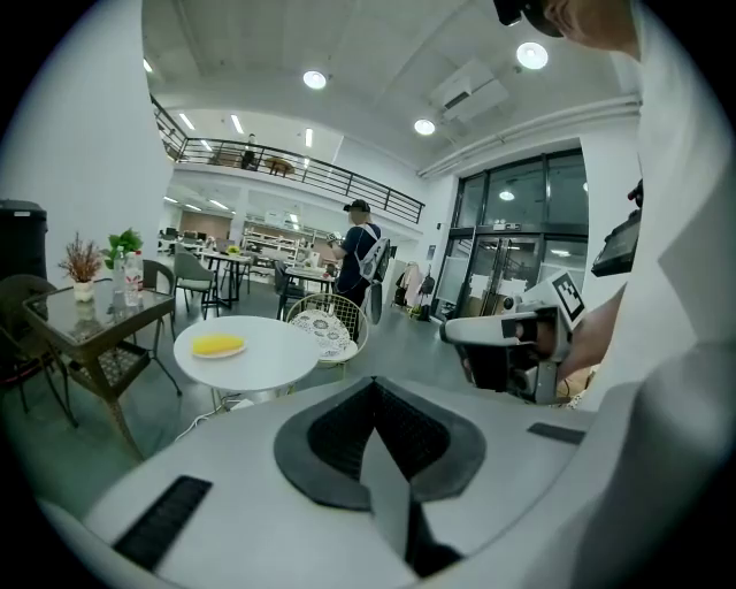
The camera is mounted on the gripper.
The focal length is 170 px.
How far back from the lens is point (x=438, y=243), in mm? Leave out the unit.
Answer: 4696
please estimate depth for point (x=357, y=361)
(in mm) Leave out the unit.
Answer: 1952
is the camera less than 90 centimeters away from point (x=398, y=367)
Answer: No
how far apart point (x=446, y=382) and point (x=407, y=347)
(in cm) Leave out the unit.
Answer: 86.5
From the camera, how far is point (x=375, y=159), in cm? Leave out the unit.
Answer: 448.8
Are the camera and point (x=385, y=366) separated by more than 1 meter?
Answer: Yes
